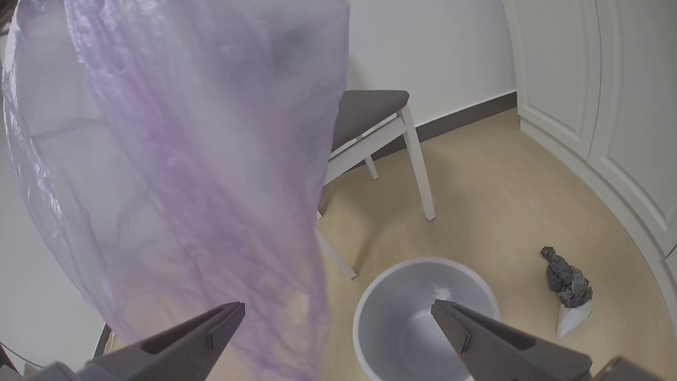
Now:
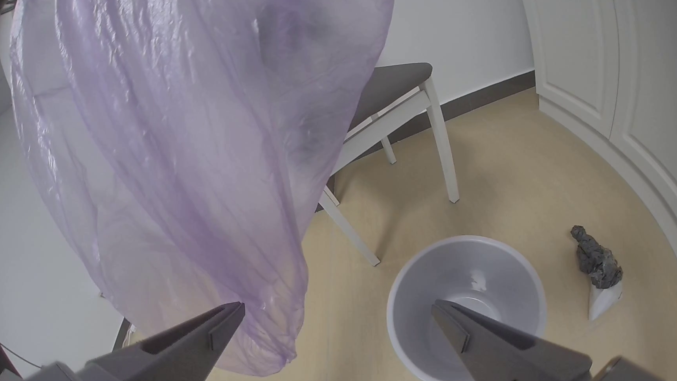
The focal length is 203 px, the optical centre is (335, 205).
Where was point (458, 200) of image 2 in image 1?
[434, 218]
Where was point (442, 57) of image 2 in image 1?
[422, 79]
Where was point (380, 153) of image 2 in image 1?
[363, 169]
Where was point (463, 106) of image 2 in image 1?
[446, 125]
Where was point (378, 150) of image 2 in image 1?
[361, 166]
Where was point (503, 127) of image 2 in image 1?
[483, 147]
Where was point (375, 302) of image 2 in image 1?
[351, 314]
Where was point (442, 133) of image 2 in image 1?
[418, 156]
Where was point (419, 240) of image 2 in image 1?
[395, 255]
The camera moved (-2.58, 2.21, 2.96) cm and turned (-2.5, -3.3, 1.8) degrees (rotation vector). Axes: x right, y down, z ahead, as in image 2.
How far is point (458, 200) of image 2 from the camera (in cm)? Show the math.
Match in image 1: (434, 218)
Lens distortion: too large to triangulate
Estimated depth ≈ 60.3 cm
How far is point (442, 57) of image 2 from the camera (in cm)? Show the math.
Match in image 1: (422, 79)
Lens distortion: too large to triangulate
Estimated depth ≈ 70.1 cm
